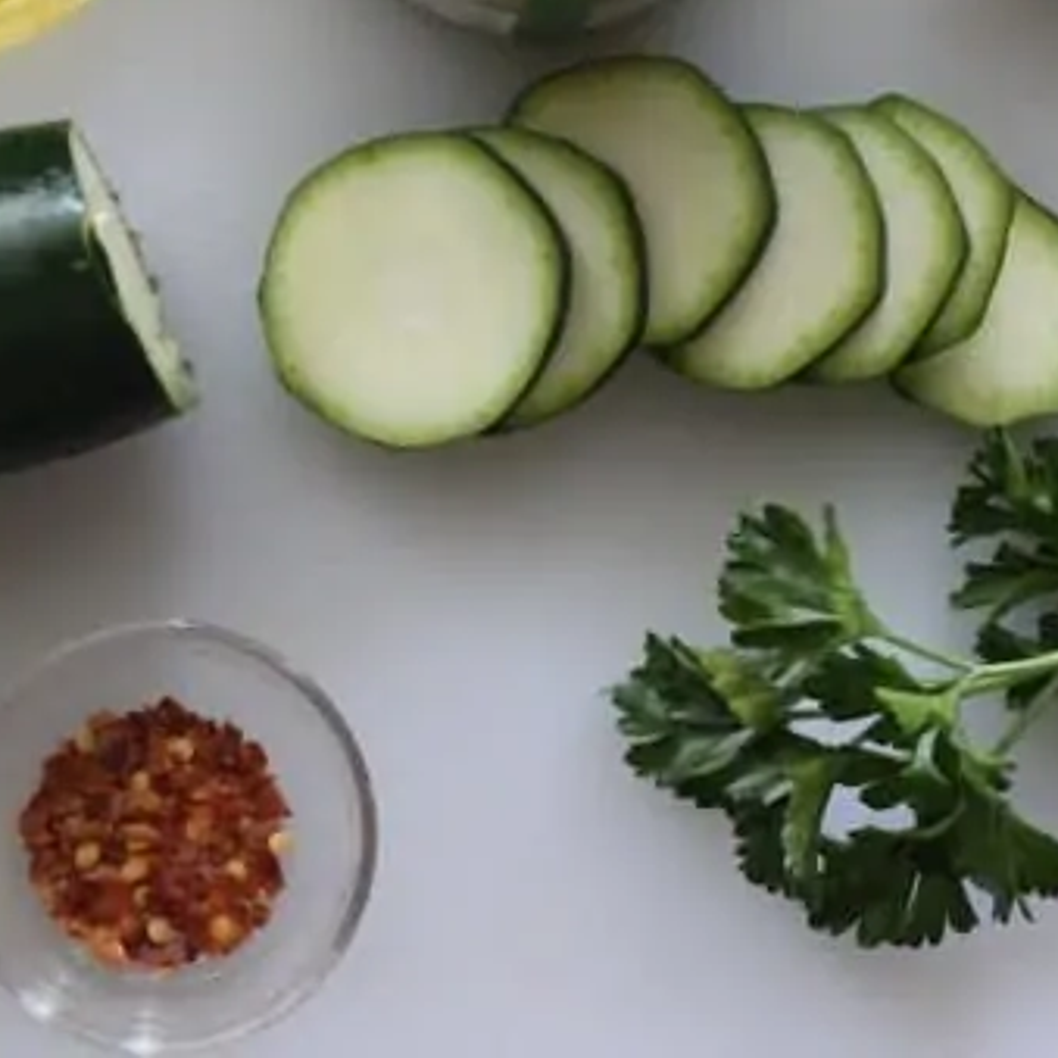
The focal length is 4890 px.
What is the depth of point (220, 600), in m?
0.742
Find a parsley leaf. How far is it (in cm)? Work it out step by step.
Location: (834, 753)
Endpoints: (722, 572), (994, 919)
Apparent size = sqrt((994 - 722)**2 + (919 - 572)**2) = 441 px
Real size ~ 6.4 cm
Depth = focal length * real size / apparent size = 4890 * 6.4 / 441 = 71.0 cm
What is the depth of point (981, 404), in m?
0.735
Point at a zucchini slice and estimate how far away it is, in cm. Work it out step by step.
Location: (413, 291)
Endpoints: (347, 432), (479, 145)
Apparent size = sqrt((479 - 347)**2 + (432 - 145)**2) = 316 px
Real size ~ 4.7 cm
Depth = focal length * real size / apparent size = 4890 * 4.7 / 316 = 72.7 cm
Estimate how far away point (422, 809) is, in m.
0.740
